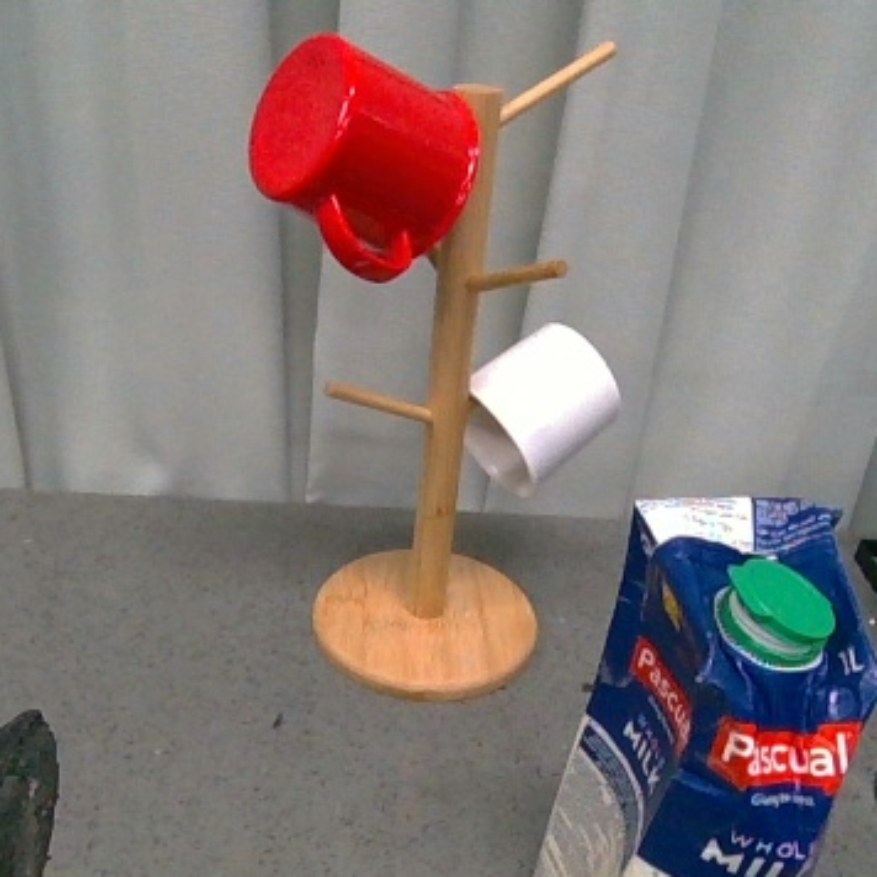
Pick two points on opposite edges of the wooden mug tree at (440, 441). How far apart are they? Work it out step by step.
Physical size ≈ 29.5 cm
Endpoints: (406, 695), (488, 87)
Size in pixels = √((488 - 406)² + (695 - 87)²) = 614 px
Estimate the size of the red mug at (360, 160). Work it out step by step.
Physical size ≈ 9.3 cm
Endpoints: (257, 109), (460, 210)
Size in pixels = √((460 - 257)² + (210 - 109)²) = 227 px
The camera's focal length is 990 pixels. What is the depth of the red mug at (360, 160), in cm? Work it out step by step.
Depth = focal length × physical size / size in pixels = 990 × 9.3 / 227 = 40.6 cm
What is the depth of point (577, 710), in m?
0.533
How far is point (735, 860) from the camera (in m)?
0.289
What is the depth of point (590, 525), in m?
0.697
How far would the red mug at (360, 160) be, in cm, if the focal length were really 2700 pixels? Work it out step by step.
Depth = focal length × physical size / size in pixels = 2700 × 9.3 / 227 = 110.6 cm
